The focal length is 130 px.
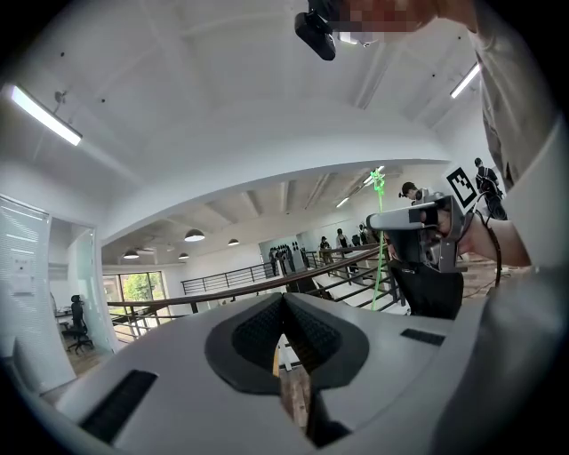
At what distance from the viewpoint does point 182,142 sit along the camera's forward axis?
1.57 m

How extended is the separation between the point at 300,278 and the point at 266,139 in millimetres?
1756

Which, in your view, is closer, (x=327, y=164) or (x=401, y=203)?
(x=327, y=164)

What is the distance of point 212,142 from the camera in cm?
156.3

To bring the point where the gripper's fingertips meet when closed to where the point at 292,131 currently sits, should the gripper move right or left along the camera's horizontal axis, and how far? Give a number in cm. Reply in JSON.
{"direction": "right", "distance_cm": 11.6}

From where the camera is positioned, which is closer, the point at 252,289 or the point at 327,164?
the point at 252,289

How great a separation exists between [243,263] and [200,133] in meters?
6.23

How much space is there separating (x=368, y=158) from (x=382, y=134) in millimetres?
768

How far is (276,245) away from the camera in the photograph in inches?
283.40

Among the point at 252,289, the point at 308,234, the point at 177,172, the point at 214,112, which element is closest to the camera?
the point at 252,289

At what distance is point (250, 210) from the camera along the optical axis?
596.1 cm

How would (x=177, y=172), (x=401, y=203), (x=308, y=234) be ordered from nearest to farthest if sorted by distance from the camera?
(x=177, y=172)
(x=401, y=203)
(x=308, y=234)

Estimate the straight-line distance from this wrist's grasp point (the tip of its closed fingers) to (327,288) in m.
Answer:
1.40

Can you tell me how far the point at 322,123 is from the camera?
1.64 m

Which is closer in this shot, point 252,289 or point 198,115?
point 252,289

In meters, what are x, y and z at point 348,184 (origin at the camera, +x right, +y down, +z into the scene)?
(2.859, -1.879, 5.392)

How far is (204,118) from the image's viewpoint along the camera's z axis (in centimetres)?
165.6

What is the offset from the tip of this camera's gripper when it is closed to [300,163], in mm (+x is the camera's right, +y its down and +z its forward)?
(196, -808, 1391)

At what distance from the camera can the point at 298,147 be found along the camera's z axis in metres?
1.54

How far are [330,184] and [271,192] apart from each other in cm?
237.9

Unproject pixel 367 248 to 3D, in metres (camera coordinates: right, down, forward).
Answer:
(1.499, 0.382, 2.153)

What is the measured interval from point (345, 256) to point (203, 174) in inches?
128.95

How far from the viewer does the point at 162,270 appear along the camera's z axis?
4710 mm

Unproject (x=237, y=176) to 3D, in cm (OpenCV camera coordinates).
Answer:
(-53.4, -59.1, 145.6)

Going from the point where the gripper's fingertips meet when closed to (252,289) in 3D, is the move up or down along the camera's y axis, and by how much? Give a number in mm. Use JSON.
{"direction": "down", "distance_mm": 599}

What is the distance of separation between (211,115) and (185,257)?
5949 millimetres

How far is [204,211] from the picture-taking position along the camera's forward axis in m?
4.63
